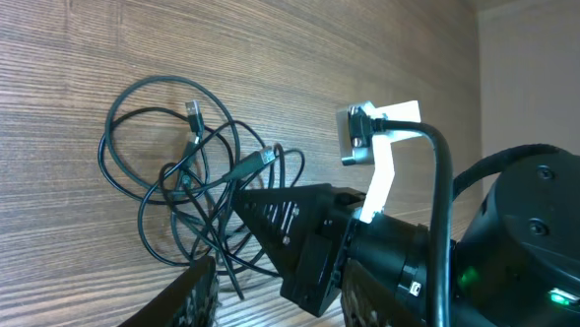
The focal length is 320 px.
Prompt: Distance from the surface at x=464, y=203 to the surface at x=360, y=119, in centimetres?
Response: The distance is about 70.7cm.

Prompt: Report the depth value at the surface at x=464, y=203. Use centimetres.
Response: 78.0cm or so.

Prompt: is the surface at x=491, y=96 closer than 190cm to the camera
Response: yep

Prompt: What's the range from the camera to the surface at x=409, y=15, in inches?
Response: Somewhere near 24.0in.

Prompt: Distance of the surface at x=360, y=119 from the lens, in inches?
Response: 7.8in.

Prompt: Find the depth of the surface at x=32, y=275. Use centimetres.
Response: 22.2cm.

